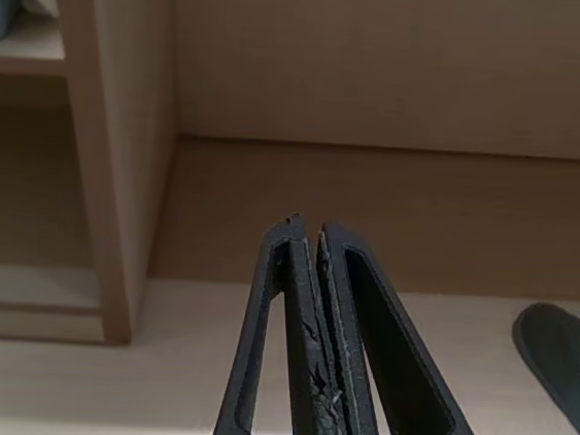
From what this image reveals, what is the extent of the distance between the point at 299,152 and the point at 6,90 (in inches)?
21.69

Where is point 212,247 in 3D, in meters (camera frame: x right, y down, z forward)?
(-0.126, 0.050, 1.080)

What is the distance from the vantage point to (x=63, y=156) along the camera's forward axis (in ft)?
3.639

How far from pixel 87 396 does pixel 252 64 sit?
26.09 inches

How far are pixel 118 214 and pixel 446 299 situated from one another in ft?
1.732

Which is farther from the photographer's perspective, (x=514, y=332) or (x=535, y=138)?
(x=535, y=138)

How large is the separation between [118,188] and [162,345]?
0.267 m

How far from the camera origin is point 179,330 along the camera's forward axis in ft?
3.104

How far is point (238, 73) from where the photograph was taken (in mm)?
1235

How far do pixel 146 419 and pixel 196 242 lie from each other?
1.100 ft

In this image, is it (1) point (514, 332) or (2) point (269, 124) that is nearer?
(1) point (514, 332)

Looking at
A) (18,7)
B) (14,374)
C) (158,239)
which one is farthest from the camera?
(158,239)

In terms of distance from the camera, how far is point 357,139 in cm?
131.9

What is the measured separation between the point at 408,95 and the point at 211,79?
365 millimetres

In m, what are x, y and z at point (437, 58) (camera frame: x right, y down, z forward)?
(0.261, -0.282, 1.217)

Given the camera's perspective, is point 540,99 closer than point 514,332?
No

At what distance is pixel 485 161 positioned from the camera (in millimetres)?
1319

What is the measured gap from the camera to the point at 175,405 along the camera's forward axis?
0.851 meters

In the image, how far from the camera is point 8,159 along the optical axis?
3.593 feet

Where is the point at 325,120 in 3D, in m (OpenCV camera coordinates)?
(0.066, -0.185, 1.294)

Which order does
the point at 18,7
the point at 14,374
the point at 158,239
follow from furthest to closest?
the point at 158,239 → the point at 14,374 → the point at 18,7

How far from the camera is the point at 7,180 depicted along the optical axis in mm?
1054

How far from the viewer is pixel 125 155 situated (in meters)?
0.796
